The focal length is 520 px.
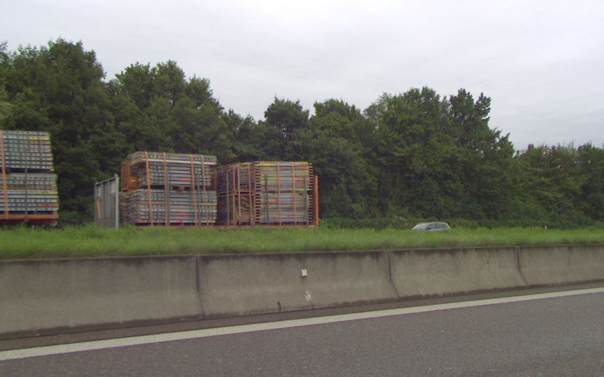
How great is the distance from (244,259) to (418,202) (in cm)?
4882

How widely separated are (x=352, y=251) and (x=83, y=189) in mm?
8854

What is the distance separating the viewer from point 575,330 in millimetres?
6821

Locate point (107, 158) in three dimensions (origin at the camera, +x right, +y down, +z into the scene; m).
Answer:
(-5.50, -0.82, 14.35)

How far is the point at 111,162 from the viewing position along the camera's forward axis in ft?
47.7

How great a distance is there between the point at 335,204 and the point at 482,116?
165 feet

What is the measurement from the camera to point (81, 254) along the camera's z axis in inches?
238

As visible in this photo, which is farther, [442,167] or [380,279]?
[442,167]

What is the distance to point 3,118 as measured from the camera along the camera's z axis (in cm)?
2981

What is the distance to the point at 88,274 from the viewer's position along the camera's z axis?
6.05 meters

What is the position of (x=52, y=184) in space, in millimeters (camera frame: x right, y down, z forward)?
(-6665, -110, 13379)

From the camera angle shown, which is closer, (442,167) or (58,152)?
(58,152)

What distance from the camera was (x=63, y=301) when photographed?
577 cm

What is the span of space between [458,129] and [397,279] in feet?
178

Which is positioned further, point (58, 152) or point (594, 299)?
point (58, 152)

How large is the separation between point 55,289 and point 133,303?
94cm

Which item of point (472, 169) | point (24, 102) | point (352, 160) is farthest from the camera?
point (472, 169)

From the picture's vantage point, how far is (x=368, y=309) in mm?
7543

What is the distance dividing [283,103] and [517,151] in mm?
39222

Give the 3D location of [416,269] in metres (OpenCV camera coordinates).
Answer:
(1.98, 1.37, 9.31)

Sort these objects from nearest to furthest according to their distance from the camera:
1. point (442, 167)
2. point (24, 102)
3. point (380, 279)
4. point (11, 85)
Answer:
point (380, 279), point (24, 102), point (11, 85), point (442, 167)

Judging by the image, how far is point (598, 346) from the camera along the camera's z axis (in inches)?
235

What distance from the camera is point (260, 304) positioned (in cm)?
721
